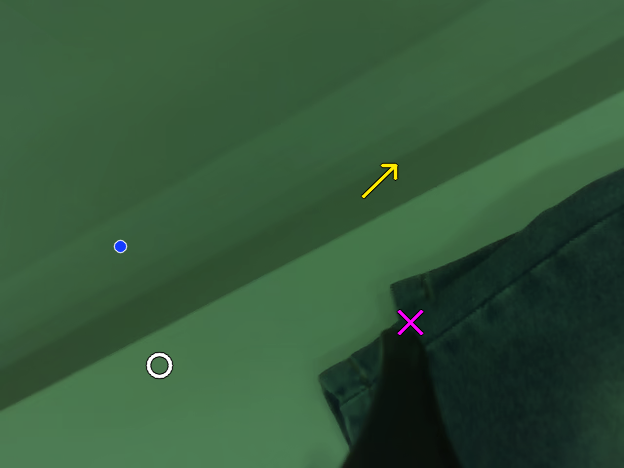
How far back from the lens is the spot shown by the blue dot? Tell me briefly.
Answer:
Looks like 33.9 cm.
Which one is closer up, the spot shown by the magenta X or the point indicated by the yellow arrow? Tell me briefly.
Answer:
Closer: the spot shown by the magenta X
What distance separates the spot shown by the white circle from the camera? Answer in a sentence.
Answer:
The camera is 31.5 cm from the spot shown by the white circle.
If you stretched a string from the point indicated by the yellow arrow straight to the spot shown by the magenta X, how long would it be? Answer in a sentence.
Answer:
They're about 10.2 cm apart.
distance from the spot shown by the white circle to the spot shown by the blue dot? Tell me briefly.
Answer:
approx 7.3 cm
